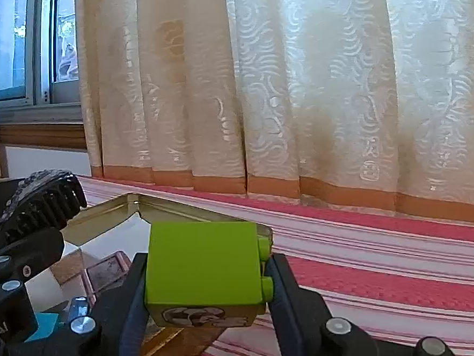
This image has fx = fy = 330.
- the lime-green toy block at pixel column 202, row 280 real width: 3.8 cm
